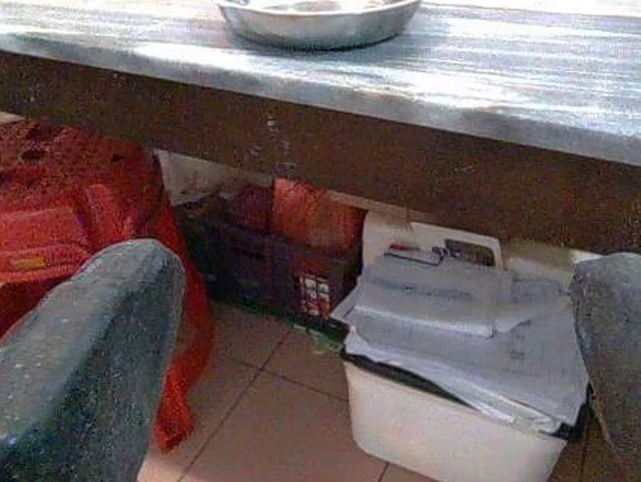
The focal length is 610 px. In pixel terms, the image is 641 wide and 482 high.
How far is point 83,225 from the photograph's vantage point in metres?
0.772

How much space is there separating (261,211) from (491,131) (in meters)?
0.836

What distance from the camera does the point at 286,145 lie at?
442 millimetres

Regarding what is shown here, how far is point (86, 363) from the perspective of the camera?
67 mm

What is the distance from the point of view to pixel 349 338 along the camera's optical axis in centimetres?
83.6

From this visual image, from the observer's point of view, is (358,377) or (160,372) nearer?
(160,372)

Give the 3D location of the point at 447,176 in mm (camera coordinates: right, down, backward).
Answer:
(81, -41, -386)

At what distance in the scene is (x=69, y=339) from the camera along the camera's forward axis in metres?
0.068

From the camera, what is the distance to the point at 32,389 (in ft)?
0.202

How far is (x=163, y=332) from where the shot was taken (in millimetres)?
92

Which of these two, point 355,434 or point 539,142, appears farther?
point 355,434

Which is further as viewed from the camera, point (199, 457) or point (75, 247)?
point (199, 457)

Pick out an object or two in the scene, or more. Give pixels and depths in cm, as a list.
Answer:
- steel bowl [316,0]: 46.0 cm

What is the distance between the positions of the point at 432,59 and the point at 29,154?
65.7cm

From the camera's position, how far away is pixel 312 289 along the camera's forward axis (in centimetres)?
116.1

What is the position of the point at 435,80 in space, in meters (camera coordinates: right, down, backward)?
(0.067, -0.093, -0.352)

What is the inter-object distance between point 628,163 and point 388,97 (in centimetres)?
12.9

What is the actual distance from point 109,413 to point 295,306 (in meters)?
1.138
